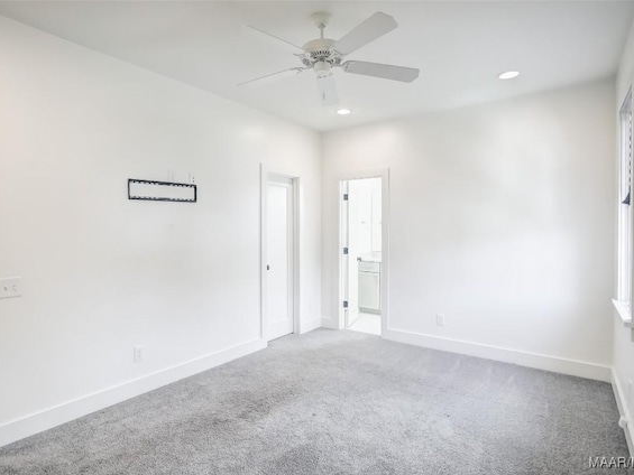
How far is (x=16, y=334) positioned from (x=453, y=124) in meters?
4.32

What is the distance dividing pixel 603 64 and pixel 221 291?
383 cm

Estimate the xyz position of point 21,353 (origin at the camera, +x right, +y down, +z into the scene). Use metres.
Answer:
(-1.93, 0.76, 2.35)

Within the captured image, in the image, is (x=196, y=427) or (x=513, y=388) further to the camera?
(x=513, y=388)

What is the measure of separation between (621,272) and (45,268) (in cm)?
433

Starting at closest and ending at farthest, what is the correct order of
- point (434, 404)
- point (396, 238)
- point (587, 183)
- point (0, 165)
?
point (0, 165), point (434, 404), point (587, 183), point (396, 238)

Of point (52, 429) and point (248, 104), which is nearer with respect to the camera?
point (52, 429)

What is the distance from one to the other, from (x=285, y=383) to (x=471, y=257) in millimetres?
2361

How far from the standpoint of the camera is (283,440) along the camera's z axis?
2.40m

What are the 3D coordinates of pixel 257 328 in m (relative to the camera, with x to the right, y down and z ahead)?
(-0.68, 1.04, 4.19)

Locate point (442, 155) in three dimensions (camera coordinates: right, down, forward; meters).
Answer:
(1.40, -0.92, 4.24)

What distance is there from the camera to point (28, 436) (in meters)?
2.36

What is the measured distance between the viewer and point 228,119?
3789 mm

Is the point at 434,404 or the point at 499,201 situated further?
the point at 499,201

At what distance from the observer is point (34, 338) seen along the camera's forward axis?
2.41 metres

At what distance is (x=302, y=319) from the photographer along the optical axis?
4.88 meters

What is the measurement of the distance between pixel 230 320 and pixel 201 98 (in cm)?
224

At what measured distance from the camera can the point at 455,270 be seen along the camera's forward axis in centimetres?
418

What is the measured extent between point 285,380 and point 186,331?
102 centimetres

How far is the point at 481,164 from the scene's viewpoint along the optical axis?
3993 millimetres

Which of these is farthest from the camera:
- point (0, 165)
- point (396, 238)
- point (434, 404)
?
point (396, 238)

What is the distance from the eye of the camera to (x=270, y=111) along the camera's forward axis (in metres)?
4.22

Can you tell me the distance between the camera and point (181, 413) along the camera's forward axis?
2709 millimetres
